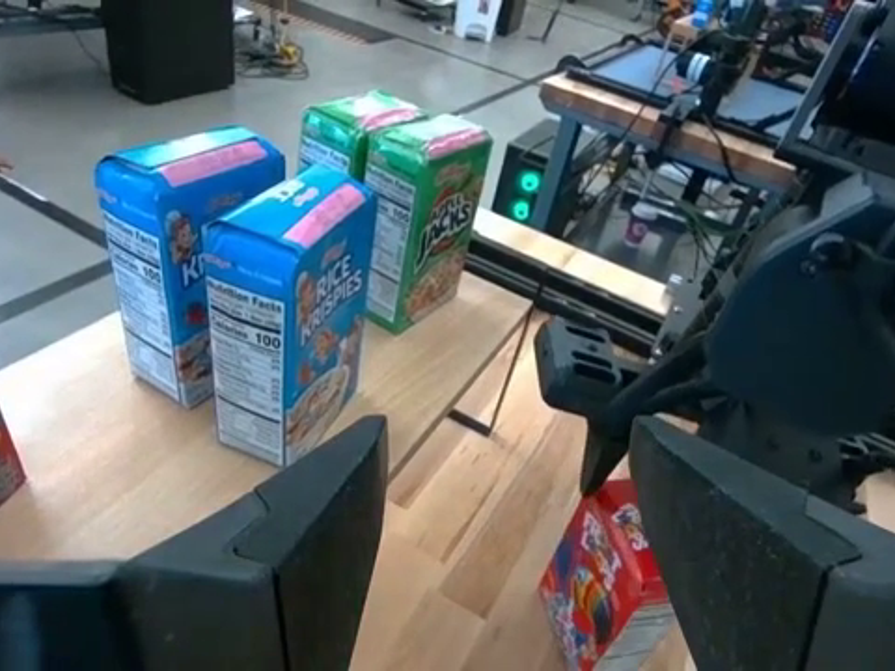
Suppose a camera move to centre the blue box at column 170, row 183 is too large. Which side of centre will the blue box at column 170, row 183 end up on, right or left?
right
Is the horizontal gap from the blue box at column 170, row 183 to the left edge bigger than half the image width?
no
